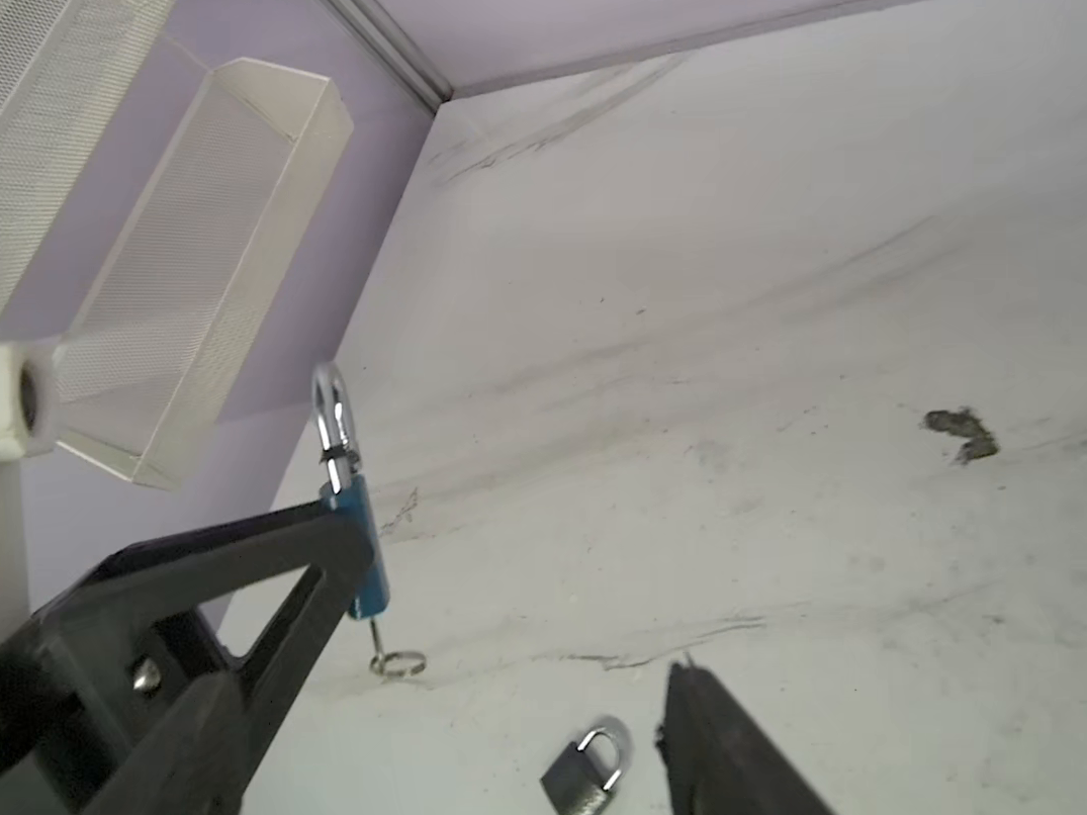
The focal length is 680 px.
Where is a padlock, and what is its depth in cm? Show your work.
Location: (580, 785)
Opposite edges: (556, 812), (621, 736)
Size in pixels = √((621 − 556)² + (812 − 736)²) = 100 px
True size ≈ 5.1 cm
Distance = focal length × true size / size in pixels = 680 × 5.1 / 100 = 34.7 cm
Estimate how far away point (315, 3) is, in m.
0.715
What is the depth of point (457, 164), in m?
0.713
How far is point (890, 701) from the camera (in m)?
0.308
